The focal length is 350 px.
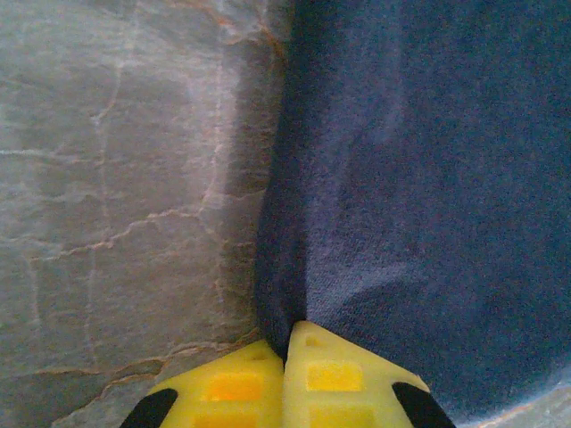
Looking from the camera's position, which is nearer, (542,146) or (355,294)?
(355,294)

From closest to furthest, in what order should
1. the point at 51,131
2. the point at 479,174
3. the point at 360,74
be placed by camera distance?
the point at 51,131
the point at 360,74
the point at 479,174

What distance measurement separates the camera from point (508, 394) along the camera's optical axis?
0.457 feet

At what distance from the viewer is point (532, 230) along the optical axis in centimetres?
13.0

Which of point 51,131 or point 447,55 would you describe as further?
point 447,55

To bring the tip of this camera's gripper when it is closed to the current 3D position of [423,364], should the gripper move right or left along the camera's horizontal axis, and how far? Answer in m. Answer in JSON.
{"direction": "right", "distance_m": 0.047}

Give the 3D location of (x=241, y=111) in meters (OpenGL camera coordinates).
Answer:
(-0.009, 0.023, -0.077)

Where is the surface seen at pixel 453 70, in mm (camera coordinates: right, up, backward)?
(50, 42, -101)

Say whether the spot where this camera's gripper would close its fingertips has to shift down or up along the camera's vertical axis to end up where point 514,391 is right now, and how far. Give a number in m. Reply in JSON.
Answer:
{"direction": "down", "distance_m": 0.037}

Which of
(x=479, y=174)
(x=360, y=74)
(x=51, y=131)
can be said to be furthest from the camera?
(x=479, y=174)

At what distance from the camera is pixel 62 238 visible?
68 millimetres

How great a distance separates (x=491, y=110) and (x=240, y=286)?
0.095m

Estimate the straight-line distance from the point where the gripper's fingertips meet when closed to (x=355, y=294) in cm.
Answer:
2.4

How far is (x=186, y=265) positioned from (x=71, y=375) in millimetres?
33

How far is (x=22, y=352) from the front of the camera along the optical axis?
70 millimetres

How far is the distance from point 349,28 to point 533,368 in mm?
151

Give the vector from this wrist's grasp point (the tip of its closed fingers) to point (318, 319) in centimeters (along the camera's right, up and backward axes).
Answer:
(0.9, 0.6, -0.3)

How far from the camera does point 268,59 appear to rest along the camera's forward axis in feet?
0.253

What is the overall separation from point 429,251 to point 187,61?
0.087 m

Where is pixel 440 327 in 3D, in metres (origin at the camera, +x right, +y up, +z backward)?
(0.054, -0.038, -0.118)

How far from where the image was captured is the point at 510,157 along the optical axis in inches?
4.64

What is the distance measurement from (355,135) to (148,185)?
53 mm

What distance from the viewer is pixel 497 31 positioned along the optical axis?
10.4 centimetres

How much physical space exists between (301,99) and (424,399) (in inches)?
2.62

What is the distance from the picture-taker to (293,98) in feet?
0.271

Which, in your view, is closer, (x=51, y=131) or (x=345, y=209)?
(x=51, y=131)

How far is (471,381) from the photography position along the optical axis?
0.421 ft
